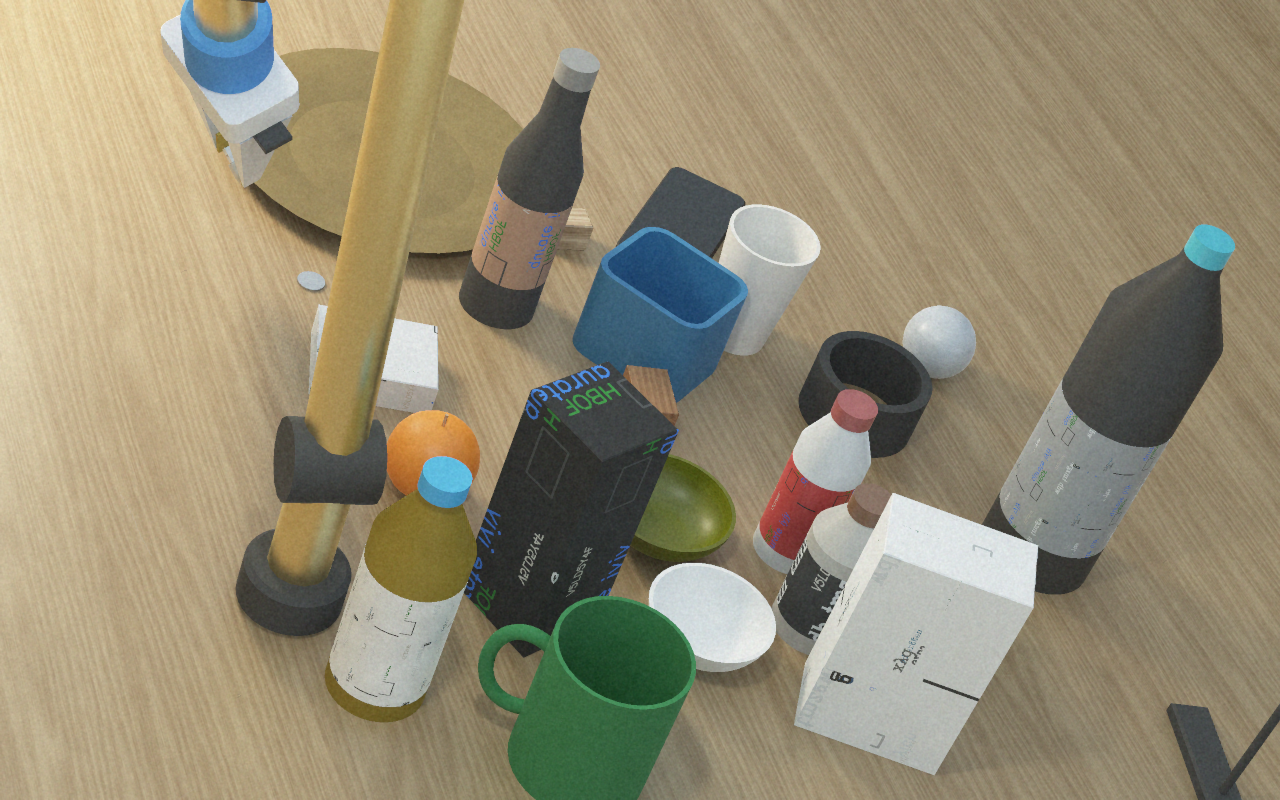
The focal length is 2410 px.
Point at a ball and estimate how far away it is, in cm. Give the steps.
Pixel: (940, 340)
Edges: (918, 313), (965, 367)
Span in the image = √((965 - 918)² + (367 - 313)²) = 72 px
Physical span ≈ 5.7 cm
Depth = focal length · physical span / span in the image = 2410 · 5.7 / 72 = 190.8 cm
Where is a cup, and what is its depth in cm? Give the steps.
Pixel: (765, 269)
Edges: (720, 258), (789, 301)
Span in the image = √((789 - 720)² + (301 - 258)²) = 81 px
Physical span ≈ 6.3 cm
Depth = focal length · physical span / span in the image = 2410 · 6.3 / 81 = 187.4 cm
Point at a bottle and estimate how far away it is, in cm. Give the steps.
Pixel: (816, 477)
Edges: (786, 464), (850, 496)
Span in the image = √((850 - 786)² + (496 - 464)²) = 72 px
Physical span ≈ 5.0 cm
Depth = focal length · physical span / span in the image = 2410 · 5.0 / 72 = 167.4 cm
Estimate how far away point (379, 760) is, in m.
1.49
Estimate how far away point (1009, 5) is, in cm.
246.8
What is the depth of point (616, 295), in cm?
179.6
